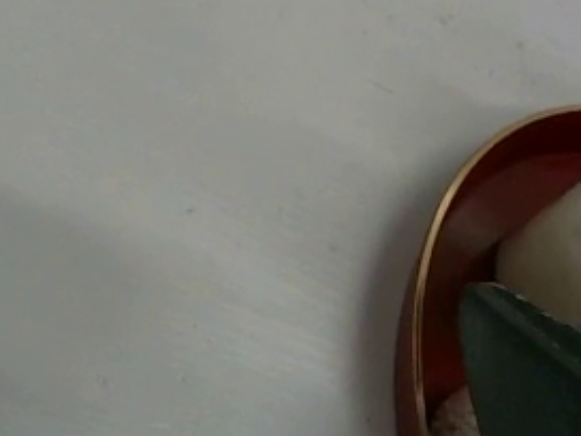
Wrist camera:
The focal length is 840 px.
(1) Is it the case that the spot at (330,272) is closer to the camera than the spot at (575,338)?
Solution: no
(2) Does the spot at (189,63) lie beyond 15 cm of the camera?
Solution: yes
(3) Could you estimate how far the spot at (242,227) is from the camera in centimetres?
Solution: 29.3 cm
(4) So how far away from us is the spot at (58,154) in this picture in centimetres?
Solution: 27.5 cm
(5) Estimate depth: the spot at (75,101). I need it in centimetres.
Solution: 28.8 cm
